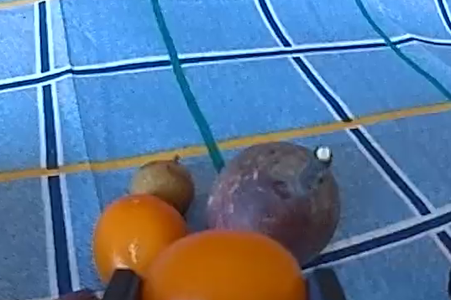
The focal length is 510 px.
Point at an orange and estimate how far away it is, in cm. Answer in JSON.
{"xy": [226, 297], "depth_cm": 10.7}
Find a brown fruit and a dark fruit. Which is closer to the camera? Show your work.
Brown fruit: pixel (165, 179), depth ≈ 20.1 cm
Dark fruit: pixel (281, 190), depth ≈ 17.0 cm
Depths: 17.0 < 20.1
Answer: dark fruit
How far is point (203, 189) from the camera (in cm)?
22.9
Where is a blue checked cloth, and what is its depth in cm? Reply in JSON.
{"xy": [11, 77], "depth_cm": 28.5}
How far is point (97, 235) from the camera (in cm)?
17.2
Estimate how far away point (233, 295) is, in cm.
10.7
